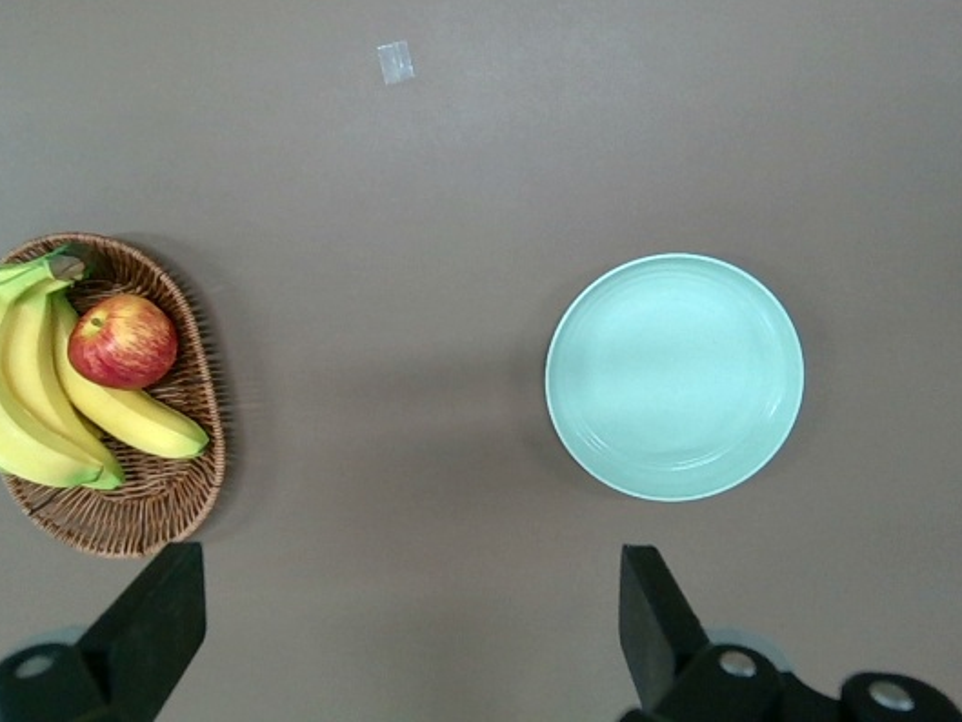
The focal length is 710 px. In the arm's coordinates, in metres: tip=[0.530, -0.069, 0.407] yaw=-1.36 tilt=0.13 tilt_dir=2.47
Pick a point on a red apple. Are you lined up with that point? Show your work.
Red apple: at (122, 344)
Spot straight below the gripper: (496, 284)
Offset right in the image ≈ -0.277 m
Offset up in the image ≈ -0.031 m
Image right, in the arm's axes = (cos(yaw), sin(yaw)) = (cos(-1.36), sin(-1.36)) = (0.209, -0.978)
Image up, in the arm's axes = (-sin(yaw), cos(yaw)) = (0.978, 0.209)
Move = offset right × image right + offset up × image up = -0.277 × (0.209, -0.978) + (-0.031) × (0.978, 0.209) = (-0.088, 0.264) m
Goal = tip + move = (0.530, -0.069) + (-0.088, 0.264) = (0.442, 0.195) m
Length of the move = √((-0.088)² + 0.264²) = 0.278 m
Lined up (within 0.02 m)? 0.278 ≥ 0.02, so no
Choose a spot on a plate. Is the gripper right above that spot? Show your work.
Plate: at (677, 359)
Spot straight below the gripper: (496, 284)
Offset right in the image ≈ 0.144 m
Offset up in the image ≈ -0.060 m
Image right, in the arm's axes = (cos(yaw), sin(yaw)) = (cos(-1.36), sin(-1.36)) = (0.209, -0.978)
Image up, in the arm's axes = (-sin(yaw), cos(yaw)) = (0.978, 0.209)
Move = offset right × image right + offset up × image up = 0.144 × (0.209, -0.978) + (-0.060) × (0.978, 0.209) = (-0.029, -0.153) m
Goal = tip + move = (0.530, -0.069) + (-0.029, -0.153) = (0.501, -0.222) m
Length of the move = √((-0.029)² + (-0.153)²) = 0.156 m
Lined up (within 0.02 m)? 0.156 ≥ 0.02, so no
